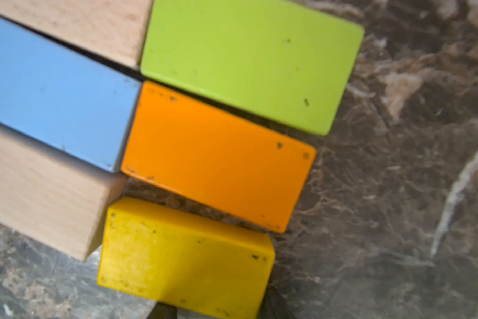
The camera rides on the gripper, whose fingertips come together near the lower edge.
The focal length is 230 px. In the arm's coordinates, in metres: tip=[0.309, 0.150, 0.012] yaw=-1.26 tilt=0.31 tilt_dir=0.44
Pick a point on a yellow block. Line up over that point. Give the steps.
Yellow block: at (186, 262)
Spot straight below the gripper: (220, 302)
Error right in the image: about -0.011 m
Error up in the image: about 0.024 m
Image right, in the arm's axes = (cos(yaw), sin(yaw)) = (cos(-1.26), sin(-1.26)) = (0.306, -0.952)
Image up, in the arm's axes = (-sin(yaw), cos(yaw)) = (0.952, 0.306)
Move = error right * image right + error up * image up = -0.011 * (0.306, -0.952) + 0.024 * (0.952, 0.306) = (0.019, 0.018) m
Target = tip + move = (0.309, 0.150) + (0.019, 0.018) = (0.328, 0.168) m
Distance to move = sqrt(0.019^2 + 0.018^2) = 0.026 m
Already lined up (within 0.02 m)? 0.026 >= 0.02, so no
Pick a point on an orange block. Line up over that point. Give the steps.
Orange block: at (219, 159)
Spot straight below the gripper: (220, 302)
Error right in the image: about -0.001 m
Error up in the image: about 0.057 m
Image right, in the arm's axes = (cos(yaw), sin(yaw)) = (cos(-1.26), sin(-1.26)) = (0.306, -0.952)
Image up, in the arm's axes = (-sin(yaw), cos(yaw)) = (0.952, 0.306)
Move = error right * image right + error up * image up = -0.001 * (0.306, -0.952) + 0.057 * (0.952, 0.306) = (0.054, 0.018) m
Target = tip + move = (0.309, 0.150) + (0.054, 0.018) = (0.363, 0.168) m
Distance to move = sqrt(0.054^2 + 0.018^2) = 0.057 m
Already lined up (within 0.02 m)? 0.057 >= 0.02, so no
